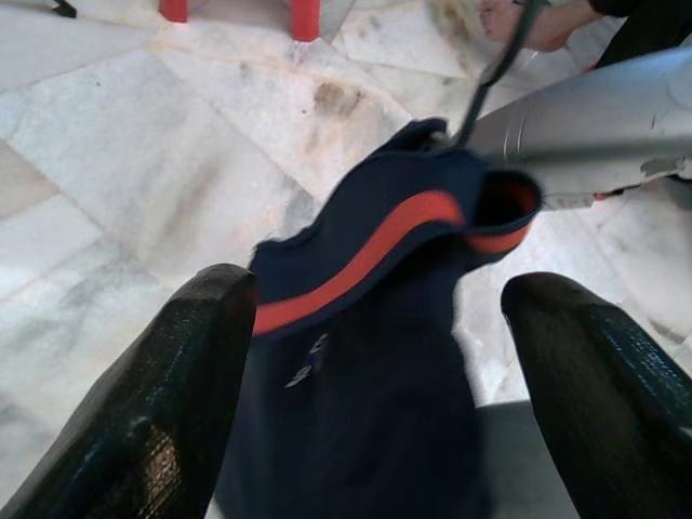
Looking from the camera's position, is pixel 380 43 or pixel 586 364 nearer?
pixel 586 364

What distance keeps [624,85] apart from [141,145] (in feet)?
2.621

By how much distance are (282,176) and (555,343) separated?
837mm

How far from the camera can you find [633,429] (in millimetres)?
61

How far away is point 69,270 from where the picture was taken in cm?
73.2

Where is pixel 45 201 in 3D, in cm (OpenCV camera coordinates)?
(-53.0, -9.8, 75.3)

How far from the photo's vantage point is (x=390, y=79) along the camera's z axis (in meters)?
1.016

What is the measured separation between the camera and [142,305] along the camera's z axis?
745mm

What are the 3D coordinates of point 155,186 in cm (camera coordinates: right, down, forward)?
(-36.3, -13.3, 80.8)

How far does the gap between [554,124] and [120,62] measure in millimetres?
869

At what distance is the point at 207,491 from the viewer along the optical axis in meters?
0.069

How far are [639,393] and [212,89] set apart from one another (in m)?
0.967

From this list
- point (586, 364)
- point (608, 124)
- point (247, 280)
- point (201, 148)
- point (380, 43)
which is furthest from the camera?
point (380, 43)

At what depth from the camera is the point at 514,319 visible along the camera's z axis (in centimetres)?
9.9

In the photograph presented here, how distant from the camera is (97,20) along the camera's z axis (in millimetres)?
877

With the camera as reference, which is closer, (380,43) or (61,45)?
(61,45)

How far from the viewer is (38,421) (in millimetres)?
663

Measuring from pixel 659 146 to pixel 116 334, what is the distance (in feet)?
2.506

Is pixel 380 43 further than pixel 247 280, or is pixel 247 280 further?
pixel 380 43

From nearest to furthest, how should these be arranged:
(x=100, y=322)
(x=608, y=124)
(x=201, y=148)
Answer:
1. (x=608, y=124)
2. (x=100, y=322)
3. (x=201, y=148)

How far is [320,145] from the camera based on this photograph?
3.020ft

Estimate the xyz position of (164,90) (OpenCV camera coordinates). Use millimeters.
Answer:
(-372, -336, 869)

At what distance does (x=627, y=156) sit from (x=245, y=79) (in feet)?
2.688
